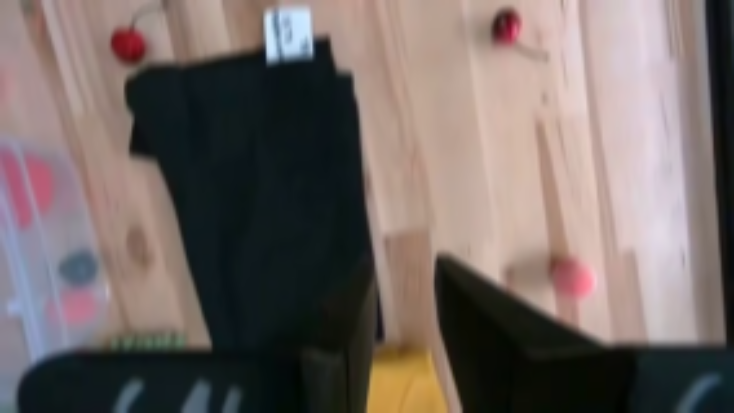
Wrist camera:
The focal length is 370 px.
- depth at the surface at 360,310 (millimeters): 72
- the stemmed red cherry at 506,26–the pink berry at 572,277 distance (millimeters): 192
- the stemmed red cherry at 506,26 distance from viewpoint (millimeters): 267
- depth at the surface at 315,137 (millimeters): 282
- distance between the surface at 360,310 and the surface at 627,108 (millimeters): 314
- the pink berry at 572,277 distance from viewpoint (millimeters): 281
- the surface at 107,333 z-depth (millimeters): 307
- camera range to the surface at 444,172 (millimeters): 295
